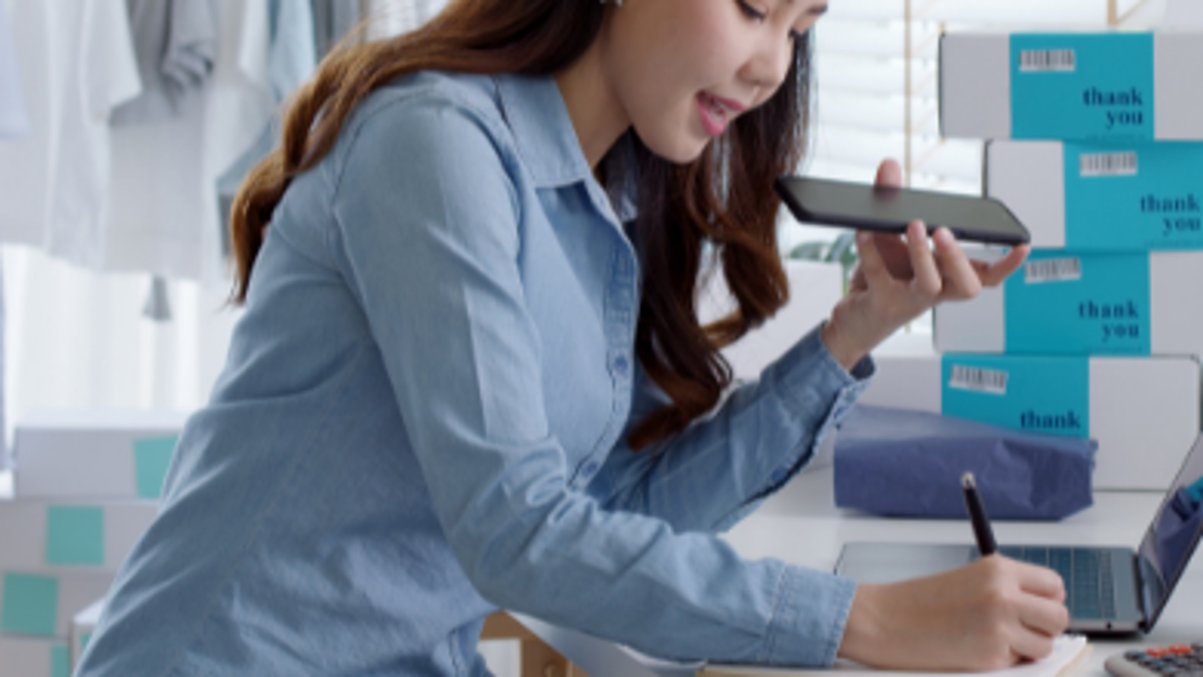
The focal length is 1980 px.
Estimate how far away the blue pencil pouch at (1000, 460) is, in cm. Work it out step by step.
Endpoints: (831, 455), (1091, 486)
Actual size ~ 21.3 cm
Size in the image = sqrt((1091 - 831)**2 + (486 - 455)**2) = 262 px
Depth = focal length * actual size / size in the image = 1980 * 21.3 / 262 = 161.0 cm
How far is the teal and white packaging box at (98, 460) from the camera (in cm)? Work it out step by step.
Endpoints: (11, 451), (173, 453)
Actual size ~ 21.4 cm
Size in the image = sqrt((173 - 11)**2 + (453 - 451)**2) = 162 px
Depth = focal length * actual size / size in the image = 1980 * 21.4 / 162 = 261.6 cm
